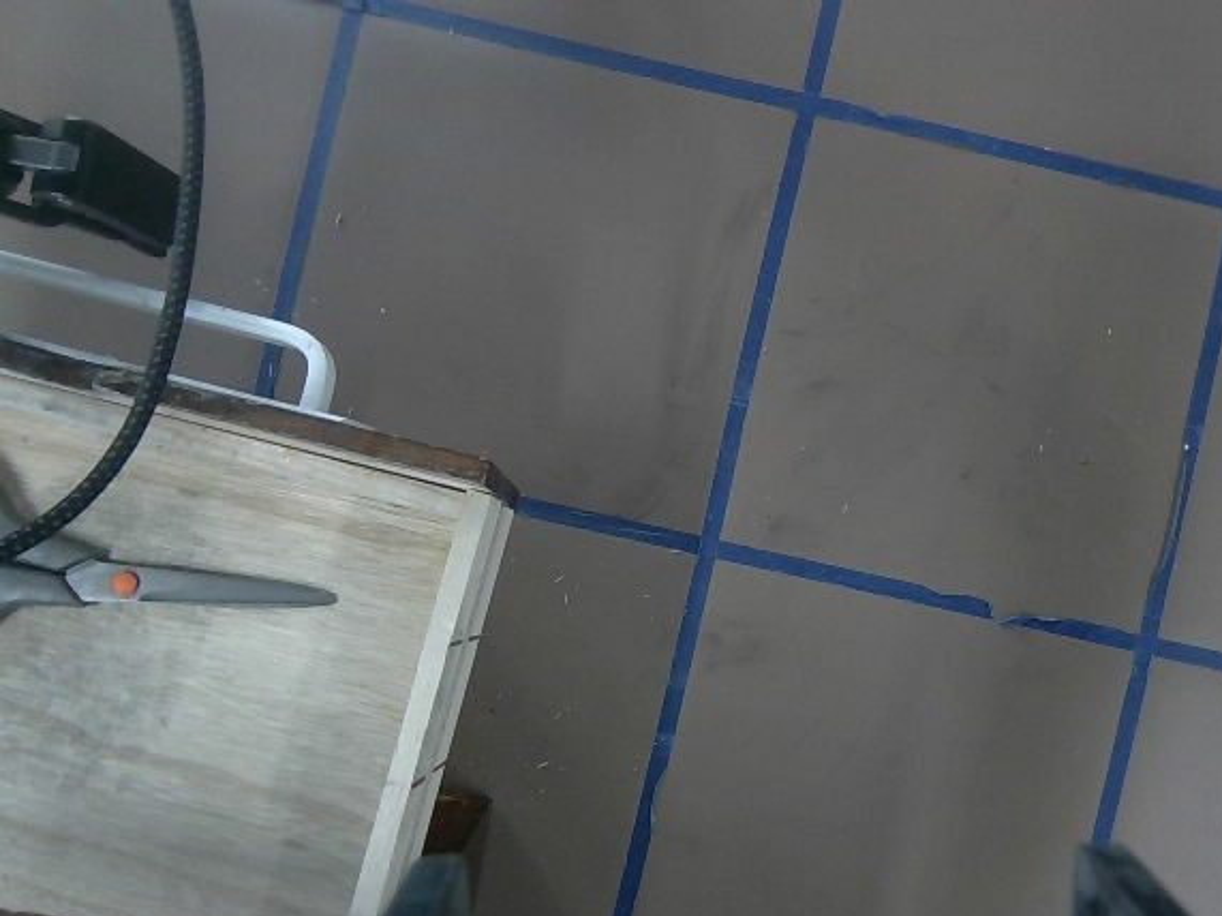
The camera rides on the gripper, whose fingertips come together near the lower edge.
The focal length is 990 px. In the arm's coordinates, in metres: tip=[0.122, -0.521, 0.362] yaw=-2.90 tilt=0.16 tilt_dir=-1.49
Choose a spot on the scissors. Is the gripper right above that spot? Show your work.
Scissors: at (65, 572)
Where the gripper would land: (701, 662)
Gap right in the image ≈ -0.256 m
Gap up in the image ≈ 0.052 m
Image right, in the arm's axes = (cos(yaw), sin(yaw)) = (cos(-2.90), sin(-2.90)) = (-0.971, -0.239)
Image up, in the arm's axes = (-sin(yaw), cos(yaw)) = (0.239, -0.971)
Move = gap right × image right + gap up × image up = -0.256 × (-0.971, -0.239) + 0.052 × (0.239, -0.971) = (0.261, 0.011) m
Target = tip + move = (0.122, -0.521) + (0.261, 0.011) = (0.383, -0.510) m
Length of the move = √(0.261² + 0.011²) = 0.261 m
Lined up (within 0.02 m)? 0.261 ≥ 0.02, so no
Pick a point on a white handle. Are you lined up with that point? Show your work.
White handle: at (322, 373)
Where the gripper would land: (701, 662)
Gap right in the image ≈ -0.147 m
Gap up in the image ≈ 0.126 m
Image right, in the arm's axes = (cos(yaw), sin(yaw)) = (cos(-2.90), sin(-2.90)) = (-0.971, -0.239)
Image up, in the arm's axes = (-sin(yaw), cos(yaw)) = (0.239, -0.971)
Move = gap right × image right + gap up × image up = -0.147 × (-0.971, -0.239) + 0.126 × (0.239, -0.971) = (0.173, -0.087) m
Target = tip + move = (0.122, -0.521) + (0.173, -0.087) = (0.295, -0.608) m
Length of the move = √(0.173² + (-0.087)²) = 0.194 m
Lined up (within 0.02 m)? 0.194 ≥ 0.02, so no
